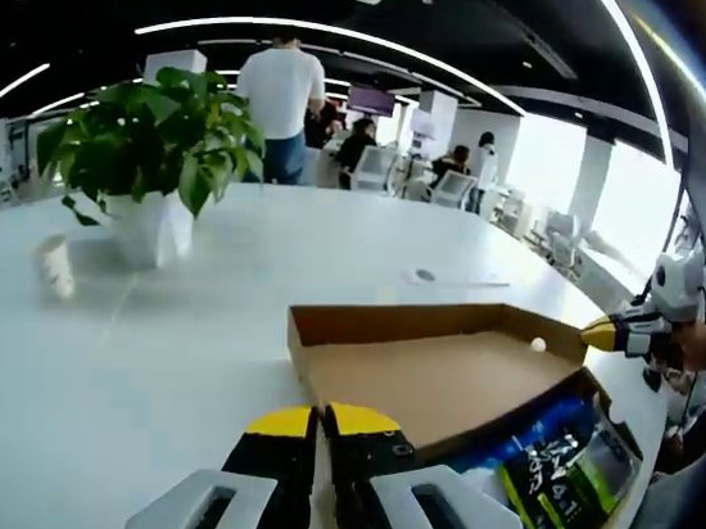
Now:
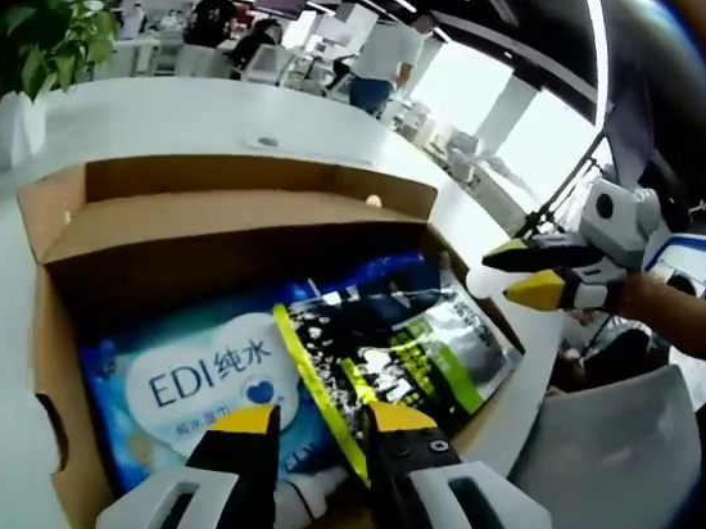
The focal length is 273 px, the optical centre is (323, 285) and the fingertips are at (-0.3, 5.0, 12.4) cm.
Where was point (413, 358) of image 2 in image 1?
[579, 483]
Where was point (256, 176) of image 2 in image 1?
[441, 323]
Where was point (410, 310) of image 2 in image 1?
[576, 448]
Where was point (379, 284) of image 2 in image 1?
[556, 430]
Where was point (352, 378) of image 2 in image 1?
[545, 506]
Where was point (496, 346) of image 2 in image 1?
[626, 459]
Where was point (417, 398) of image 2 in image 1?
[580, 510]
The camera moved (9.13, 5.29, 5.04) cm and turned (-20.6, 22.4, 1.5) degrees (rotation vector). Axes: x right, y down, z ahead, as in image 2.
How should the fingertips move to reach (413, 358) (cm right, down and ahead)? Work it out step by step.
Same point in image 1: (579, 483)
Lens distortion: too large to triangulate
Depth ≈ 15.8 cm
Right of the camera ≈ 5.6 cm
Down from the camera ≈ 4.5 cm
Offset = (right, down, depth) − fingertips = (5.6, 4.5, 15.8) − (-0.3, 5.0, 12.4) = (5.9, -0.5, 3.4) cm
If I closed now, would that point be between the fingertips? no
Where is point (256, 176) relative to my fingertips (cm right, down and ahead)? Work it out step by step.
Same point in image 1: (441, 323)
Lens distortion: too large to triangulate
Depth ≈ 27.6 cm
Right of the camera ≈ -7.4 cm
Down from the camera ≈ -12.0 cm
Offset = (right, down, depth) − fingertips = (-7.4, -12.0, 27.6) − (-0.3, 5.0, 12.4) = (-7.1, -17.0, 15.2) cm
If I closed now, would that point be between the fingertips? no
